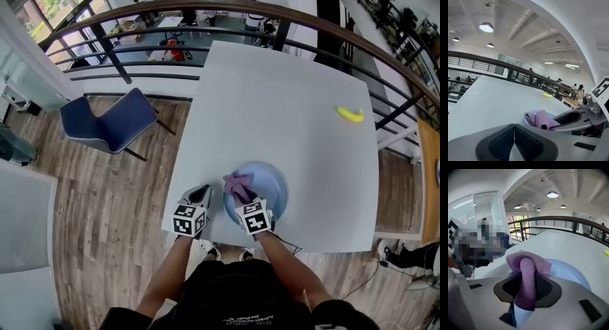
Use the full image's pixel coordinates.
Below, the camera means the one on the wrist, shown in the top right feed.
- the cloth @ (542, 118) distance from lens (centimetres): 13.0
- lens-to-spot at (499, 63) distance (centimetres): 86.7
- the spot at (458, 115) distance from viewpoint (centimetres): 11.1
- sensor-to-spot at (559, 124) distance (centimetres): 14.4
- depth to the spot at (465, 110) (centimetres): 14.5
